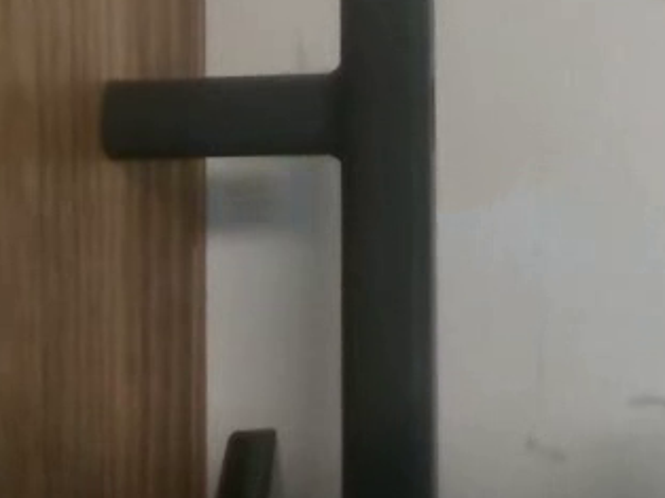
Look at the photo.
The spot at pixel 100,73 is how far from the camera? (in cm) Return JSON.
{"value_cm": 21}
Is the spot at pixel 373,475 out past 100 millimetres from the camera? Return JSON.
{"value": true}
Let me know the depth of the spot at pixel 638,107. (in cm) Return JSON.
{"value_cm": 26}
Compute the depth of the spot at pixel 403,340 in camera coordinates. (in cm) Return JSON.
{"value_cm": 20}
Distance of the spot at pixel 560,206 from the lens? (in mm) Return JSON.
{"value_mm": 265}
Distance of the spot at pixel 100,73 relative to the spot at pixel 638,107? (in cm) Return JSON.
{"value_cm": 11}
